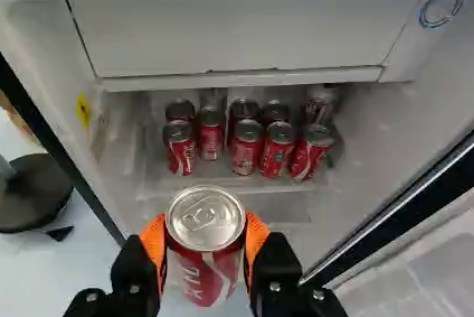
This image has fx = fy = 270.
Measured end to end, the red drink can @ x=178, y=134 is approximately 10 centimeters.
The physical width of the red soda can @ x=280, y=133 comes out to 4 centimeters.
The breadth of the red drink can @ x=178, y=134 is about 5 centimeters.
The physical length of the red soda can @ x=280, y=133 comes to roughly 10 centimeters.
